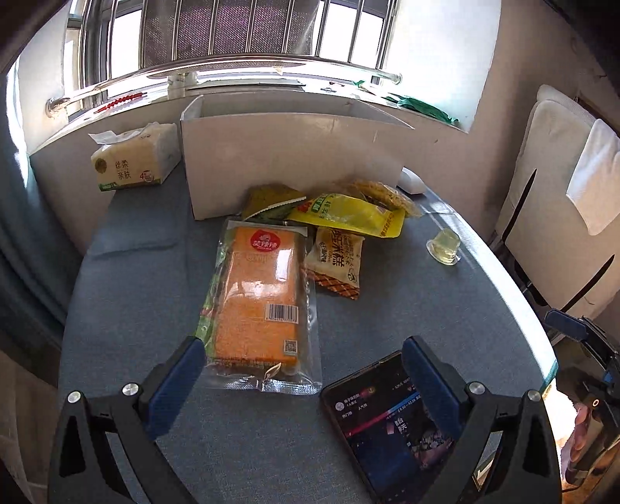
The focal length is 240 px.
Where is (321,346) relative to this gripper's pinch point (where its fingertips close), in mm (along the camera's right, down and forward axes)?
(12, 25, 46)

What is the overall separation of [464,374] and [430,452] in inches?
3.35

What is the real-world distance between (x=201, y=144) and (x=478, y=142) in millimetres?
823

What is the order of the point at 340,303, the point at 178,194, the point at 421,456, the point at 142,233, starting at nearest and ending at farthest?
the point at 421,456 → the point at 340,303 → the point at 142,233 → the point at 178,194

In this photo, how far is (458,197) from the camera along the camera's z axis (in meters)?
0.732

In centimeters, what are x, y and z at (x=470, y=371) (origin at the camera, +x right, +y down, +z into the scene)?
(15.5, 9.6, 16.9)

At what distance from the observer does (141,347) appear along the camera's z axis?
0.489ft

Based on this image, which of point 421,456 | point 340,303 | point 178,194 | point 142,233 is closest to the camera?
point 421,456

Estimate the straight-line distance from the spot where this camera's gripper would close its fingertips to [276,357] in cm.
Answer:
2.8

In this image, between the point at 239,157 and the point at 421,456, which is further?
the point at 239,157

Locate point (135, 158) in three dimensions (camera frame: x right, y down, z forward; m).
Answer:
(-0.249, -0.162, 0.256)

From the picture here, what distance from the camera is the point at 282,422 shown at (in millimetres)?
133

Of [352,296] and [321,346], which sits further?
[352,296]

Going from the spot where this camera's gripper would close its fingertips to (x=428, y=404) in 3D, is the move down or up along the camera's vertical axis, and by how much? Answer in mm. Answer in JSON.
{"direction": "down", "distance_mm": 20}

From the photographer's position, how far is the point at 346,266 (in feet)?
0.706

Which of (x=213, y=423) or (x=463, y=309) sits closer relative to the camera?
(x=213, y=423)

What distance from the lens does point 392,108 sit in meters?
0.433

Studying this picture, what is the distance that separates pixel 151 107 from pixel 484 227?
1377 millimetres

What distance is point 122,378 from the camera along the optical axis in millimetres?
128

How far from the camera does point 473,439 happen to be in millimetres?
40

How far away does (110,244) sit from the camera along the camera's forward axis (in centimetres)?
21.1

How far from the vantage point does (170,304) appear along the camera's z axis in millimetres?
179

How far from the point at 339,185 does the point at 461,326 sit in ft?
0.720

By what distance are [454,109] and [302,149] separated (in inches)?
27.51

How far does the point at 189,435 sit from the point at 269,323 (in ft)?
0.324

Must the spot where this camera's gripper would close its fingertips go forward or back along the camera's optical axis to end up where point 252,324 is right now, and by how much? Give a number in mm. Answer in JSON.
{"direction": "forward", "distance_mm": 20}

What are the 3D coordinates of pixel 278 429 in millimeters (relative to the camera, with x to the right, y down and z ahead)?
(-18, 105, 130)
